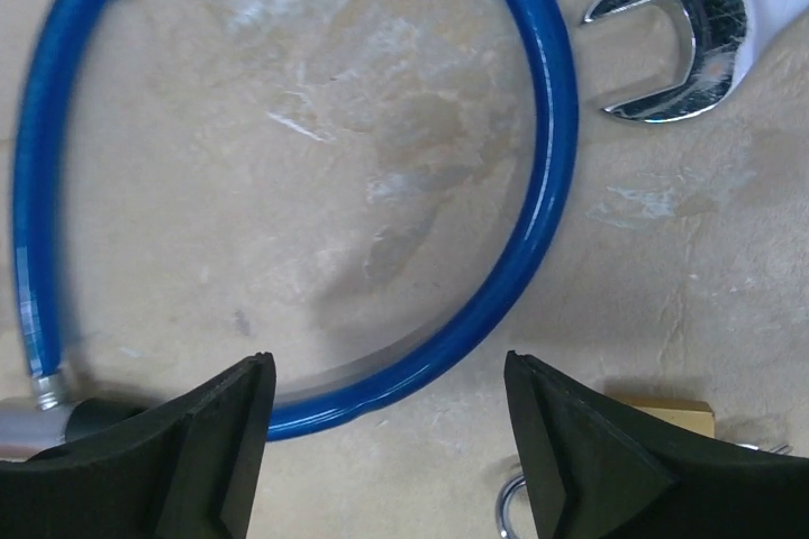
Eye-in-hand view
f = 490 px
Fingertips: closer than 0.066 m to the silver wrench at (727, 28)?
No
